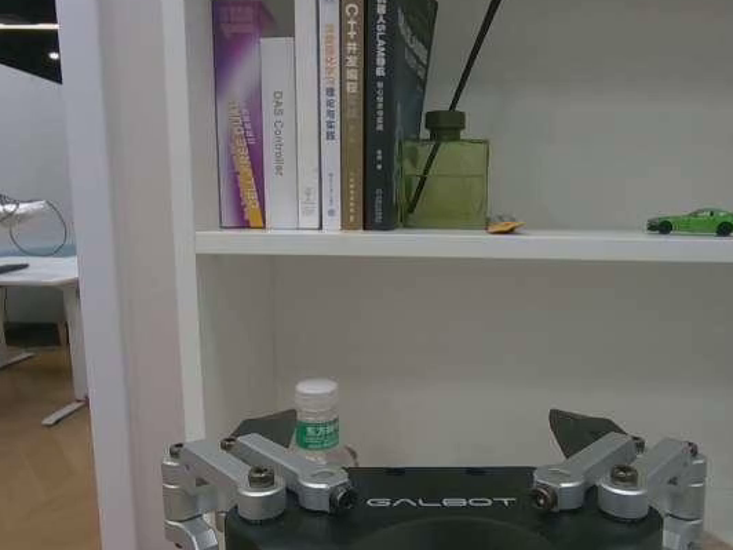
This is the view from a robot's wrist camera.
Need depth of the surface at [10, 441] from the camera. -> 250.0 centimetres
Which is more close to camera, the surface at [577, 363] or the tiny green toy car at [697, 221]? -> the tiny green toy car at [697, 221]
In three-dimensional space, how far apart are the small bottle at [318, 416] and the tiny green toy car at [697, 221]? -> 38.7 centimetres
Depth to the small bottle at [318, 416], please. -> 48.9 centimetres
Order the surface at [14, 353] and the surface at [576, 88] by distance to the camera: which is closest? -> the surface at [576, 88]
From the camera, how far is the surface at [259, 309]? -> 64.3 centimetres
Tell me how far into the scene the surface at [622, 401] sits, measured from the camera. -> 68.0 centimetres
